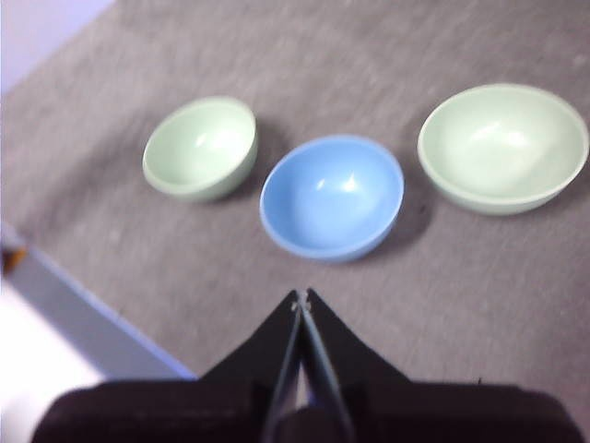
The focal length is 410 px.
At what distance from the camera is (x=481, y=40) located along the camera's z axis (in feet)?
1.689

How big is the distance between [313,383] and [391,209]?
29.3 cm

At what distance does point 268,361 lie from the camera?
0.087 m

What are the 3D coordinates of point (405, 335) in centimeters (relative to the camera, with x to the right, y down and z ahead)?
(8.8, 9.9, 35.6)

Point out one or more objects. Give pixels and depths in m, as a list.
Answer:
- blue bowl (332, 196): 0.442 m

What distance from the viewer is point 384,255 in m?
0.403

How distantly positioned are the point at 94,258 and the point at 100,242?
2.2cm

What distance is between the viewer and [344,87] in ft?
1.753

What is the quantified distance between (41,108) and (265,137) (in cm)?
43.3

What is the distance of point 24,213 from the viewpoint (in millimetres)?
568

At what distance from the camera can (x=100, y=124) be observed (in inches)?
24.77

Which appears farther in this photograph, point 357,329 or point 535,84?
point 535,84

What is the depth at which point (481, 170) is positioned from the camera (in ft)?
1.374

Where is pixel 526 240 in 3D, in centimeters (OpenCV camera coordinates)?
(20.0, 1.8, 37.3)

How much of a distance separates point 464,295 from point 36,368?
16.97 inches

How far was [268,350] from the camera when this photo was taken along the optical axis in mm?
92

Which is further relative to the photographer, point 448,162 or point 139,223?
point 139,223

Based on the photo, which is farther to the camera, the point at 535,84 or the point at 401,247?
the point at 535,84
